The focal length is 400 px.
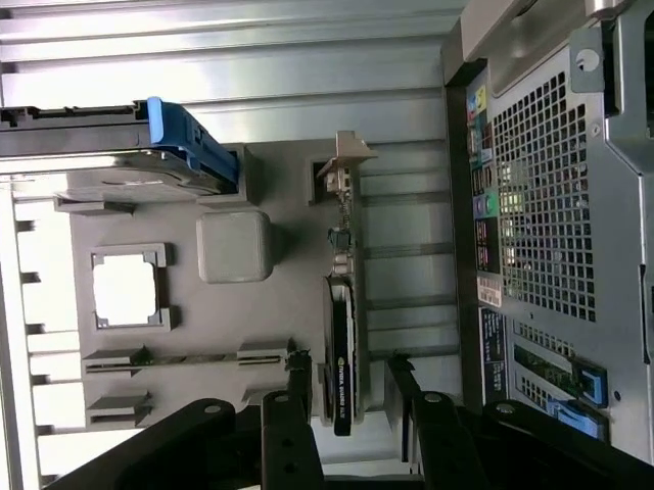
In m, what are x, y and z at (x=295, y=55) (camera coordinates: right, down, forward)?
(-0.023, -0.147, 0.303)

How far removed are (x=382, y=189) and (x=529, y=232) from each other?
117mm

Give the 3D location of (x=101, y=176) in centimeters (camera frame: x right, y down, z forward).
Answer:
(-9.6, -3.1, 17.0)

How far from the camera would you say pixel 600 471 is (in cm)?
7.5

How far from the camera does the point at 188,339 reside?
303mm

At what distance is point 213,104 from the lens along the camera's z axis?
30.5 cm

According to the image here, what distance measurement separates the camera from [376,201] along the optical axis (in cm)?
30.7

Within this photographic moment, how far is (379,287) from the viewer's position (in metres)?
0.31

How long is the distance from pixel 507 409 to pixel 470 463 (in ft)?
0.10

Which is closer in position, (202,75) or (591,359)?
(591,359)

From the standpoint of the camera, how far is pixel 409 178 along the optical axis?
0.31m

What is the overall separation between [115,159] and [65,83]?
0.21 m

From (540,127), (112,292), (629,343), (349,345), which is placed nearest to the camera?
(629,343)

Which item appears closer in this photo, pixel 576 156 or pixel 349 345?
pixel 576 156

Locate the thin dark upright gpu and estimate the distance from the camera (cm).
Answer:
(341, 357), 23.0 cm

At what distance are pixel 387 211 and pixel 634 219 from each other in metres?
0.18

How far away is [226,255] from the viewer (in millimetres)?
161

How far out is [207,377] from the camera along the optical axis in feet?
1.00
